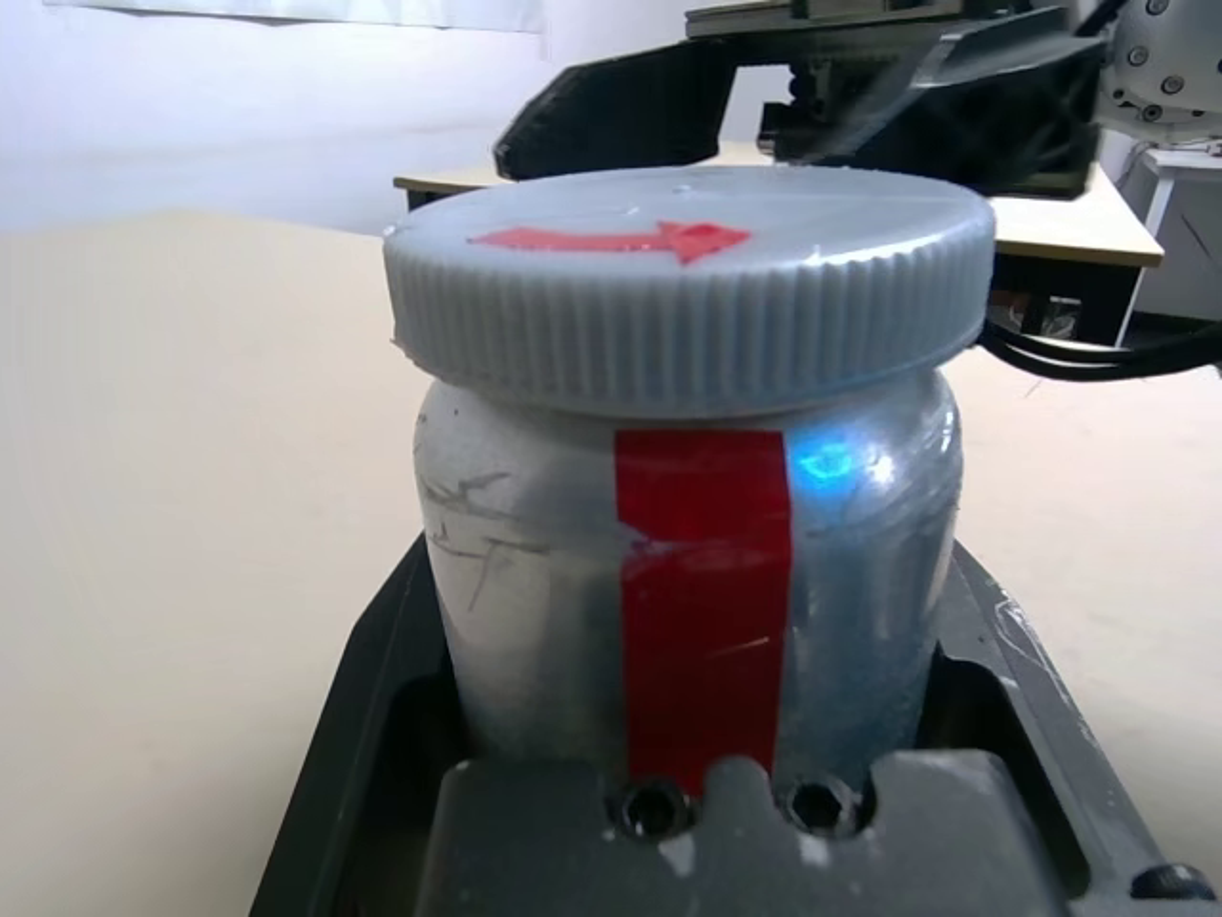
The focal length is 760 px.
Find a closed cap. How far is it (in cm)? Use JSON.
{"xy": [688, 287], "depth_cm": 5.8}
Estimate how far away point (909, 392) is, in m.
0.071
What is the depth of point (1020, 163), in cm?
14.6
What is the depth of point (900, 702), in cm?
8.0
